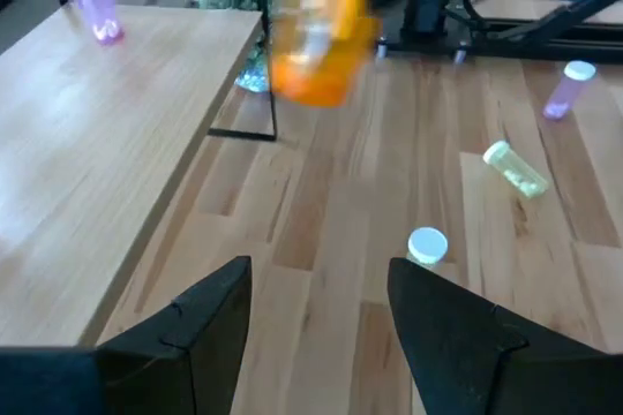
To stop the white cap seen at <427, 241> from being pushed sideways into the yellow-green bottle seen at <523, 176>, which side of the white cap seen at <427, 241> should a stopper go on, right or left, as the camera sees it?
Answer: right
Knock the orange bottle seen at <325, 29> into the white cap seen at <427, 241>: which way does the white cap seen at <427, 241> go on camera, right or left?
Answer: right
Suppose the yellow-green bottle seen at <523, 176> gets nudged to the left in the picture; would it end up more centred?
Answer: yes
Scanning the photo from top to bottom, which of the yellow-green bottle seen at <523, 176> or the white cap seen at <427, 241> would you reach first?
Answer: the yellow-green bottle
